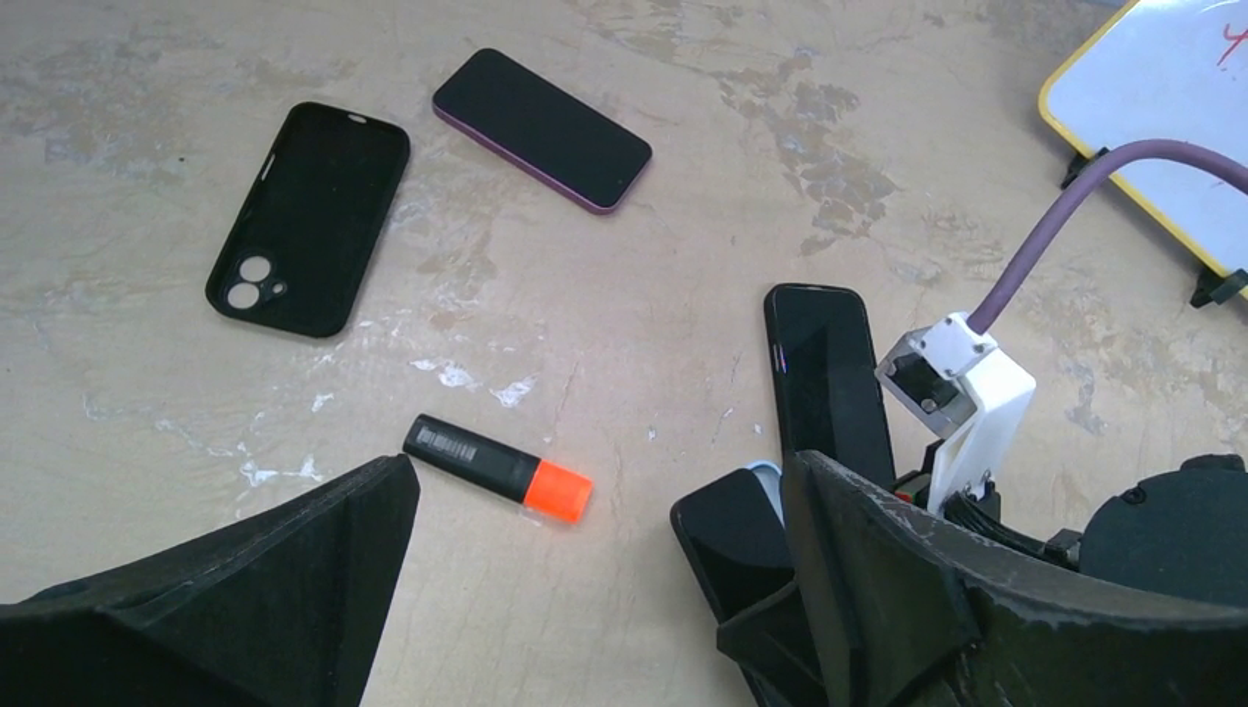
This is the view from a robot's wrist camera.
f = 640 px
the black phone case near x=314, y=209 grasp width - 7.9 cm
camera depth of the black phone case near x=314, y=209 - 37.9 cm
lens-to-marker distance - 34.7 cm
